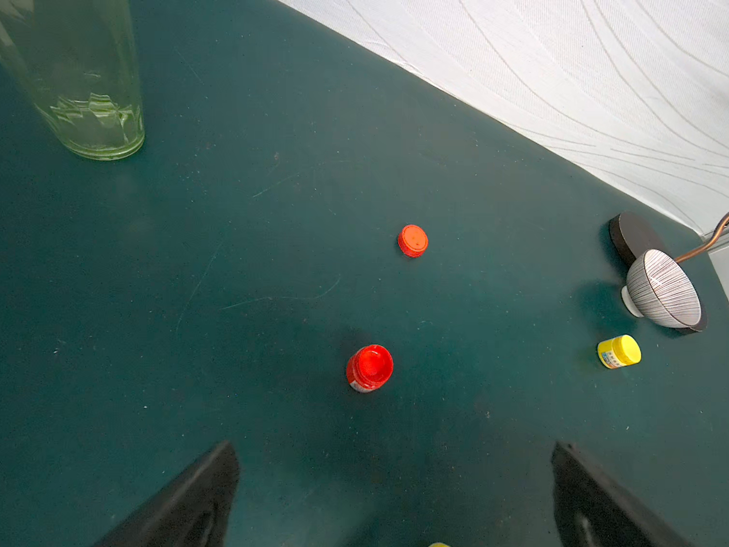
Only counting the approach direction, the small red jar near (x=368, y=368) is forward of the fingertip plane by 0.139 metres.
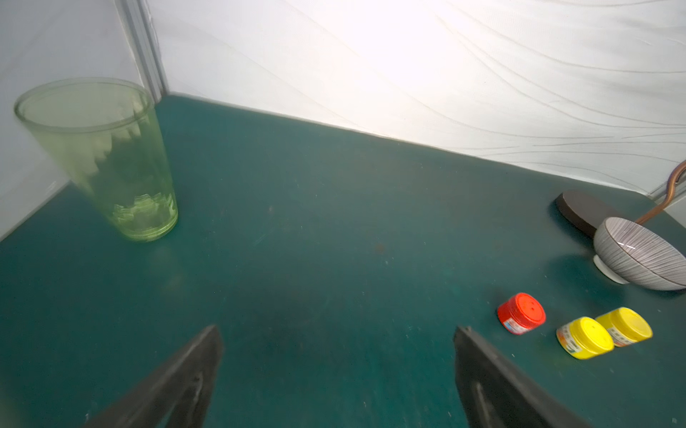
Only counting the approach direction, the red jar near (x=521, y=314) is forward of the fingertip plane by 0.119 metres.
